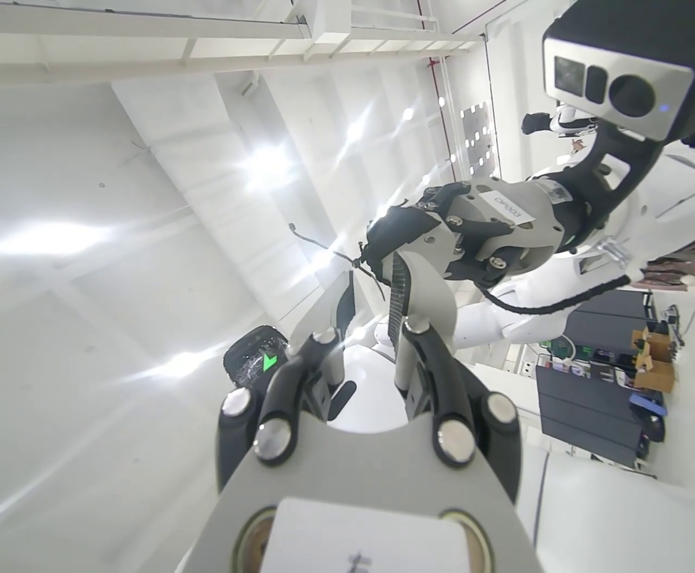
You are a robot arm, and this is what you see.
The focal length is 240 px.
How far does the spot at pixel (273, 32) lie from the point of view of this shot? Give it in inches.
129.1 in

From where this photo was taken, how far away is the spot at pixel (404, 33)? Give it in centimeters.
471.9 cm

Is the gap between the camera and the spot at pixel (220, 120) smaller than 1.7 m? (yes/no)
no

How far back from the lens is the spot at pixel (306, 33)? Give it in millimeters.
3545 mm

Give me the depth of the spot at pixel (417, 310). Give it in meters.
0.097 m

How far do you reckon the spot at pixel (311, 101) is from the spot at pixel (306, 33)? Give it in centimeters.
99.1 cm

